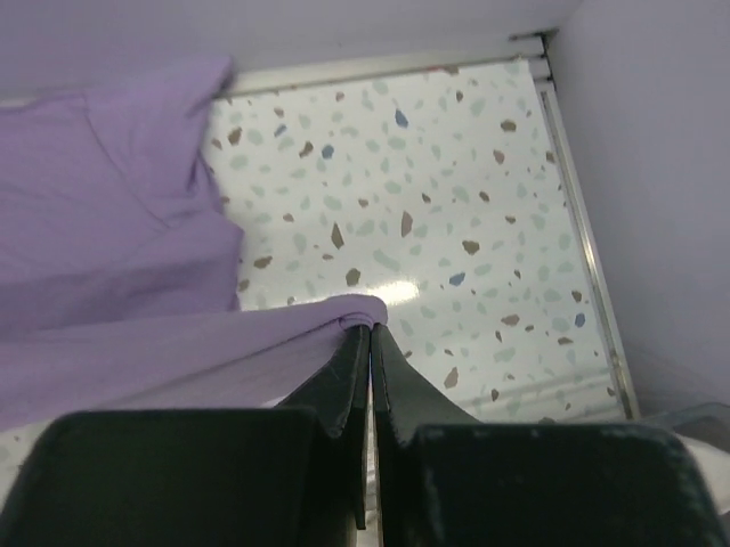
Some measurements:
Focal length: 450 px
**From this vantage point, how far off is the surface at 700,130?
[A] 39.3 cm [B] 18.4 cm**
[A]

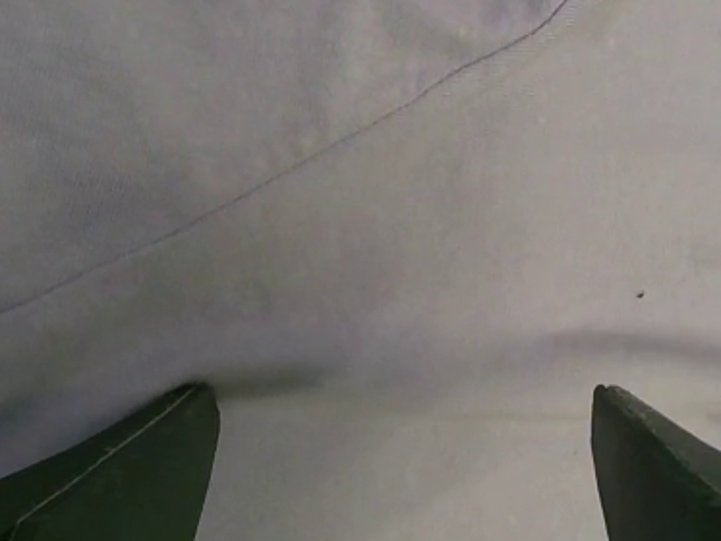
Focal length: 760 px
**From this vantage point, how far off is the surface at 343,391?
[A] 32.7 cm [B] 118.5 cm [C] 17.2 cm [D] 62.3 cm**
[C]

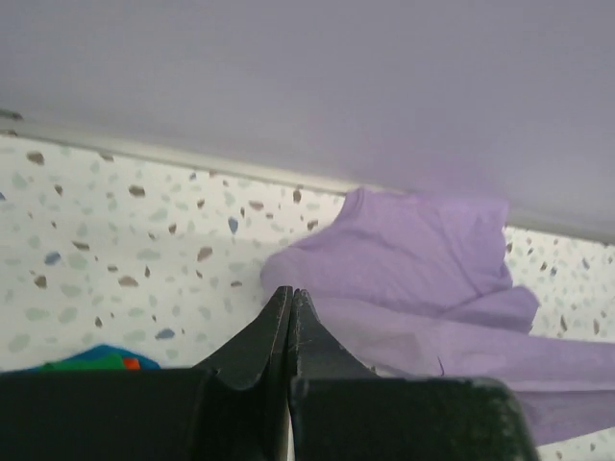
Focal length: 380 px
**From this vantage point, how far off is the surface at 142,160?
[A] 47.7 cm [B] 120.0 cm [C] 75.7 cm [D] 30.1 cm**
[A]

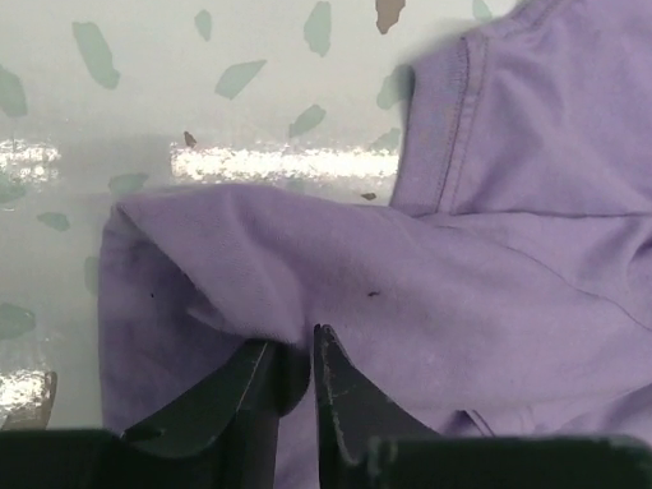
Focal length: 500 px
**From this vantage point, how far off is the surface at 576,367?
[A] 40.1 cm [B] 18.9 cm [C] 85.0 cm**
[B]

